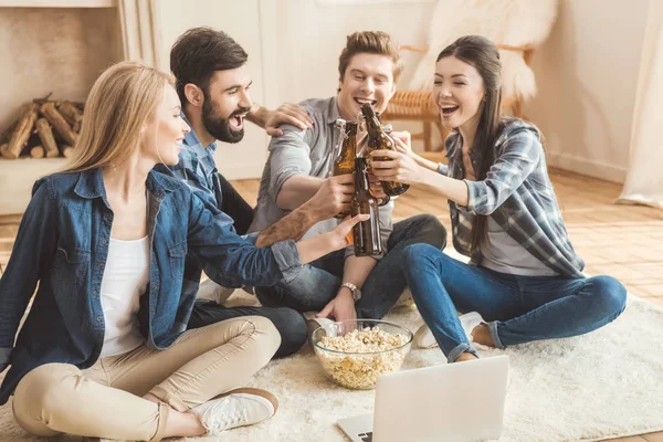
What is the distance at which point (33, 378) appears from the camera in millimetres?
1479

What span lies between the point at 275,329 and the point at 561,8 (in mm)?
3529

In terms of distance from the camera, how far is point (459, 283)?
79.4 inches

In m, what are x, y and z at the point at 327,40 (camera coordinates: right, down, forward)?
(-0.02, -1.12, 4.85)

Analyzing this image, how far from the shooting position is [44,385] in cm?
146

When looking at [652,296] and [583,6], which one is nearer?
[652,296]

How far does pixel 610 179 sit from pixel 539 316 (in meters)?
2.61

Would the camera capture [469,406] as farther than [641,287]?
No

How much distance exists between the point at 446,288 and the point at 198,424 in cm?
76

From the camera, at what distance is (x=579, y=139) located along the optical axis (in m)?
4.56

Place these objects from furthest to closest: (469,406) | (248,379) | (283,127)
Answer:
(283,127)
(248,379)
(469,406)

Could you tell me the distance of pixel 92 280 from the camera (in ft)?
5.05

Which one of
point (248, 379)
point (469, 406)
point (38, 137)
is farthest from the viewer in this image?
point (38, 137)

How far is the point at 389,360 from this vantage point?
1.79m

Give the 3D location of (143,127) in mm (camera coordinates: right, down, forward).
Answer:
(-377, -187, 1563)

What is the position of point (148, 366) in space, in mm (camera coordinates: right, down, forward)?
(-389, 309, 1662)

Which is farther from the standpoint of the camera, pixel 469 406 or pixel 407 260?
pixel 407 260

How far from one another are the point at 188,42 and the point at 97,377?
96 centimetres

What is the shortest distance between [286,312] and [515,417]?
2.09 ft

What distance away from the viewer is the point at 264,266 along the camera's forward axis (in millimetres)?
1691

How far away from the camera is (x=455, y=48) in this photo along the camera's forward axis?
199 centimetres

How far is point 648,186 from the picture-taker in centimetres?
372

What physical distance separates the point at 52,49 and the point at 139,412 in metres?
3.25
